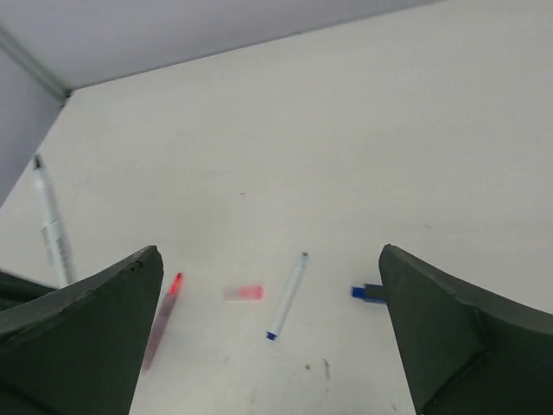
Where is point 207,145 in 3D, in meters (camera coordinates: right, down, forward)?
(-0.095, -0.085, 0.514)

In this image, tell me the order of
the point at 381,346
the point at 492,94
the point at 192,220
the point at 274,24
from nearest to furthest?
the point at 381,346, the point at 492,94, the point at 192,220, the point at 274,24

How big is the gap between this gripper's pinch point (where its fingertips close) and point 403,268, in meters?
0.051

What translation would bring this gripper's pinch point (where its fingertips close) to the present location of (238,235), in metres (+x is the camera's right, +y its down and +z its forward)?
(-0.040, 0.012, 0.260)

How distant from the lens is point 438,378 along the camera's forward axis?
98mm

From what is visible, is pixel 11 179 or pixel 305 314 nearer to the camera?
pixel 305 314

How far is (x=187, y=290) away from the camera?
0.395m

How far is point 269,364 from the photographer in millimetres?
321

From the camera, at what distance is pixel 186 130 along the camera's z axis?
55.3 centimetres

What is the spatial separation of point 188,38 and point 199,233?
0.385 meters

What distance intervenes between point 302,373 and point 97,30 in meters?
0.675

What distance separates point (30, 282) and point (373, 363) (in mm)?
247

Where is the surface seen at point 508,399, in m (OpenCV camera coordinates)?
(0.044, 0.036, 0.069)

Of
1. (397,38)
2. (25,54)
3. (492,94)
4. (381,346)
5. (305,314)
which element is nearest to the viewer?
(381,346)

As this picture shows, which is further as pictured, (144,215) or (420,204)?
(144,215)

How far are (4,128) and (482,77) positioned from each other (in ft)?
2.743

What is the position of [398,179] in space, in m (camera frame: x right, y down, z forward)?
(0.121, -0.028, 0.370)

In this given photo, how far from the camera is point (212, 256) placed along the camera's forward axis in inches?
16.06

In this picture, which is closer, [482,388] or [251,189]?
[482,388]

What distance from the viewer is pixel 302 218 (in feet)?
1.277

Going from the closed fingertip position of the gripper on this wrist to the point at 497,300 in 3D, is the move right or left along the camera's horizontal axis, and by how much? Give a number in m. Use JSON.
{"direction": "right", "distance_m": 0.056}

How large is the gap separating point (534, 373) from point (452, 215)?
0.291m

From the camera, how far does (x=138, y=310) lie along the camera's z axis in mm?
122

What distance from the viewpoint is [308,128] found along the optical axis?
1.497ft

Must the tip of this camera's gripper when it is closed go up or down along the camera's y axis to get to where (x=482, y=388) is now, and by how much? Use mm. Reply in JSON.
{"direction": "down", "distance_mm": 19}

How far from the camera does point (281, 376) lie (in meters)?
0.310

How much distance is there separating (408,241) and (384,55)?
0.264 metres
